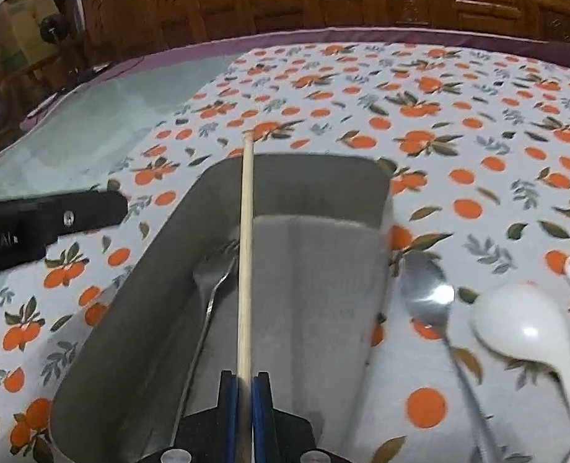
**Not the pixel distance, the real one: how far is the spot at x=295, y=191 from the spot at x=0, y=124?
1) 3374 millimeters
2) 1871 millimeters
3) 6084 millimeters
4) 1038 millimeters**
2) 1871 millimeters

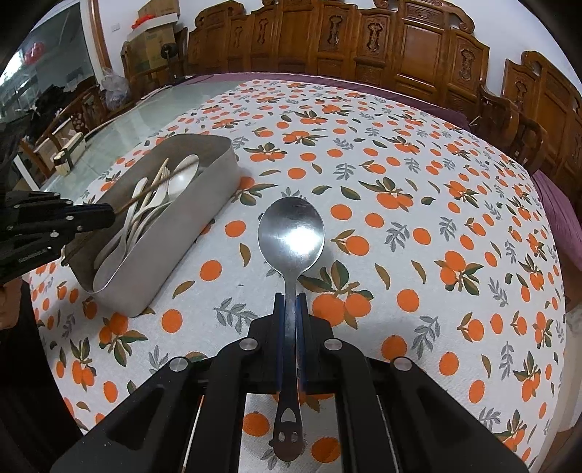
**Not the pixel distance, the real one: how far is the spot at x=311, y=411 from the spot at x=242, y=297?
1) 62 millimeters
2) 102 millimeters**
2) 102 millimeters

